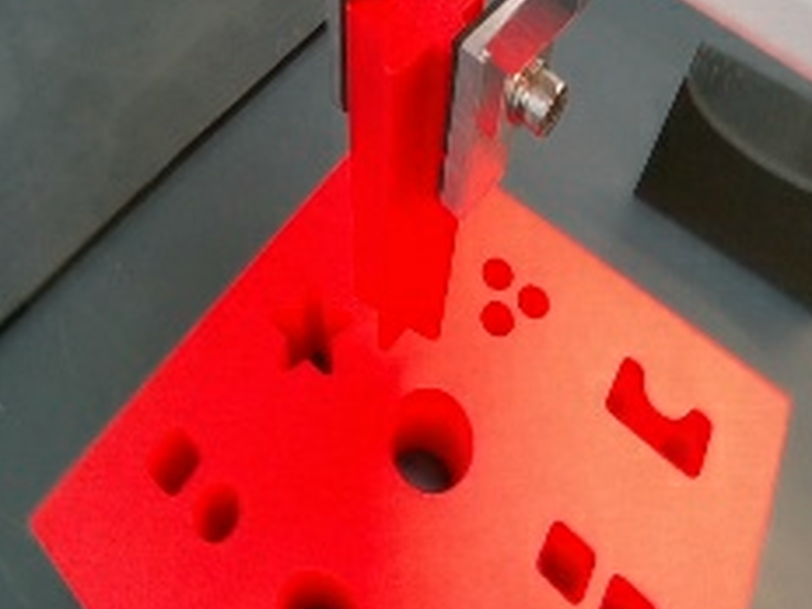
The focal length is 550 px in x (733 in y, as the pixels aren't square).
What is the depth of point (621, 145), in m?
0.391
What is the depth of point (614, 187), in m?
0.372
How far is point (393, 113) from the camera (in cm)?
13.0
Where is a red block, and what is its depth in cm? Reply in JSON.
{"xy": [253, 484], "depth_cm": 21.9}
